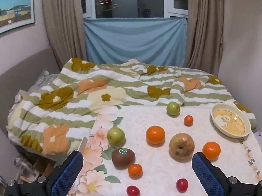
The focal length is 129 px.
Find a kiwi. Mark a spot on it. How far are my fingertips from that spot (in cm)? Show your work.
Where the fingertips would meet: pixel (138, 149), depth ≈ 13.1 cm
Kiwi: pixel (122, 157), depth ≈ 31.9 cm
Forward = object depth - fingertip depth = 31.9 - 13.1 = 18.8 cm
Right of the fingertips ≈ -3.9 cm
Down from the fingertips ≈ 7.3 cm
Total distance = √(forward² + right² + down²) = √(18.8² + (-3.9)² + 7.3²) = 20.5 cm
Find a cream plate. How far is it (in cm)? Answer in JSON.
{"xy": [216, 125], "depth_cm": 41.3}
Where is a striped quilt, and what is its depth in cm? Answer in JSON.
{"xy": [72, 113], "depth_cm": 81.2}
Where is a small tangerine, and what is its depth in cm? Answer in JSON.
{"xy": [135, 171], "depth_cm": 29.6}
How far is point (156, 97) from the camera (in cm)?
89.7
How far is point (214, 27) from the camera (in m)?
1.057
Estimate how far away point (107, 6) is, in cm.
113.5
